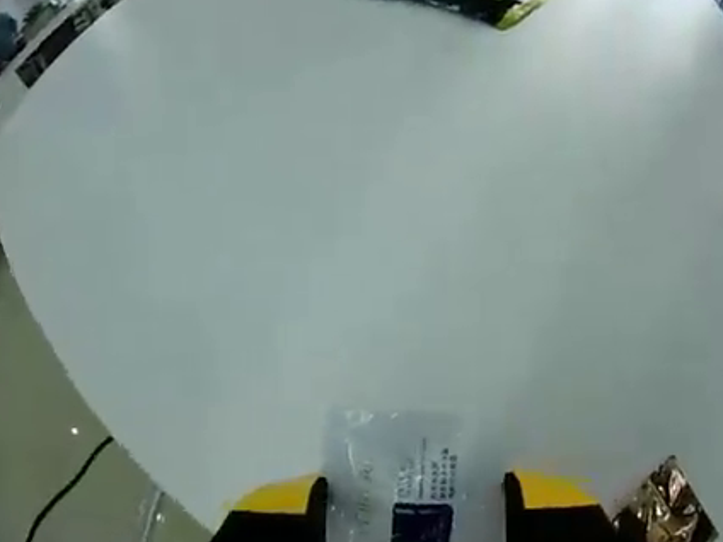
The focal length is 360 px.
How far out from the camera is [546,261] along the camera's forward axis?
0.139 metres

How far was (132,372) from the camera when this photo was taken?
0.488 ft

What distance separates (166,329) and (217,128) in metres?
0.124

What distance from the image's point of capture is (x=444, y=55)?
0.658ft

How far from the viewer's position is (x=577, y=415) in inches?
4.46

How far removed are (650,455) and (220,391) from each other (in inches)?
7.33

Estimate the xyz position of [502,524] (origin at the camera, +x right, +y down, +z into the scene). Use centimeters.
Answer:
(5.0, 9.4, 10.2)

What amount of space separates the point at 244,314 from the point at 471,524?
125mm

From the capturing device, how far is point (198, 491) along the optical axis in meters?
0.123

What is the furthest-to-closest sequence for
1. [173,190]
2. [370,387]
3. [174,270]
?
[173,190] > [174,270] > [370,387]

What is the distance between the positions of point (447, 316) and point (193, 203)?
144 millimetres

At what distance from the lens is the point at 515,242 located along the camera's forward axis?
144 millimetres

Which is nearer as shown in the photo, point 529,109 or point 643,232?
point 643,232

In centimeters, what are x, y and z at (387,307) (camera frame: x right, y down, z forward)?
(1.0, 1.4, 14.2)

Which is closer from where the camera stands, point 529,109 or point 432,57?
point 529,109

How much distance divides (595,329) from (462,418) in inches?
2.66

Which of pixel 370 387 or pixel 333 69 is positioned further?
pixel 333 69

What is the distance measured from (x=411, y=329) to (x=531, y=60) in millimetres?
198

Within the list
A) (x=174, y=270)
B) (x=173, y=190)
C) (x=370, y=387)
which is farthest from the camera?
(x=173, y=190)

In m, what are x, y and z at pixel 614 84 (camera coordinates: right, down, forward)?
(0.167, -0.138, 0.180)

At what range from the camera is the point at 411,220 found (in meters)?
0.155

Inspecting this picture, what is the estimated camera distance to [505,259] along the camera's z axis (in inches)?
5.60

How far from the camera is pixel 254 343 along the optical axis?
0.144 metres
